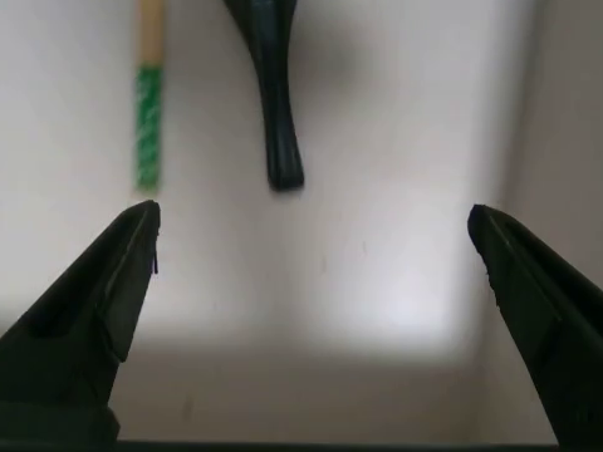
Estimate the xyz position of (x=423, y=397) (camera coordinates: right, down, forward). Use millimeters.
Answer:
(87, 122, 294)

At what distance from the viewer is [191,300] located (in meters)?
0.27

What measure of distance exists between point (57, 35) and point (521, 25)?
27.9 centimetres

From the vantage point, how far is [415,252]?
0.28 meters

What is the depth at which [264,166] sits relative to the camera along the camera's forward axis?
0.26 metres

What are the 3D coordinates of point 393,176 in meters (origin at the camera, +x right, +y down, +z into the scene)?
(0.059, -0.032, 0.268)

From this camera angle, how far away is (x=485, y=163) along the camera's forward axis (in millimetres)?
270

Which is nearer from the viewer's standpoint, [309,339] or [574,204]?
[574,204]

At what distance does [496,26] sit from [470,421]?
26.6cm

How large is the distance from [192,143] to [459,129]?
170mm

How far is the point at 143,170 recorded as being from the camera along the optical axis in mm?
251

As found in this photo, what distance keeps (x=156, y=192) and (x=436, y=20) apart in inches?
8.10

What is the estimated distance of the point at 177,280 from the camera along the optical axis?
26.8 centimetres

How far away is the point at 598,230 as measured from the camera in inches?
7.38

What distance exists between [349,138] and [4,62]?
21.1cm

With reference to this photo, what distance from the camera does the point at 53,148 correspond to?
247 millimetres

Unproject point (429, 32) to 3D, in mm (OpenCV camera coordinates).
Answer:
(79, -121, 258)

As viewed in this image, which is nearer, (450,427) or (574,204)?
(574,204)

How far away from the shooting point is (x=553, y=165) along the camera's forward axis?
0.22 metres

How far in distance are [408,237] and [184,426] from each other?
0.20m

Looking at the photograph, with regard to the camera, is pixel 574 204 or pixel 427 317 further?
pixel 427 317
